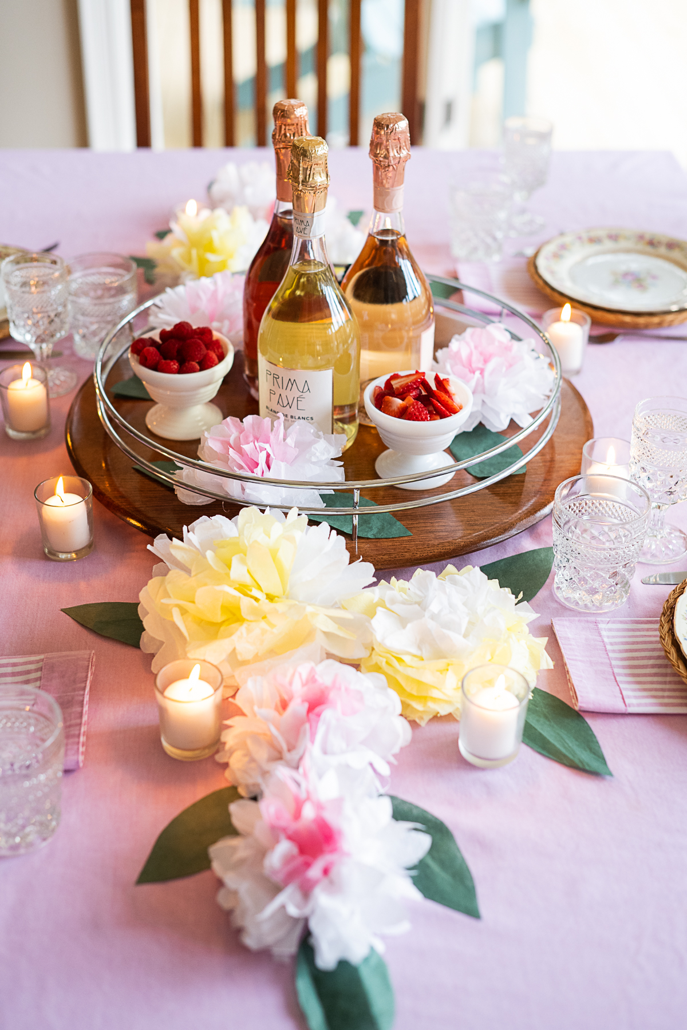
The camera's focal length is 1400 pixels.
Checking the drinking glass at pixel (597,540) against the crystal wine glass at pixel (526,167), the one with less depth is the drinking glass.
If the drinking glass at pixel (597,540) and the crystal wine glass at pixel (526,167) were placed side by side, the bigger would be the crystal wine glass.
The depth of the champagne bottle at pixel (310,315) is 4 ft.
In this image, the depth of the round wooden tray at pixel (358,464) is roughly 4 ft.
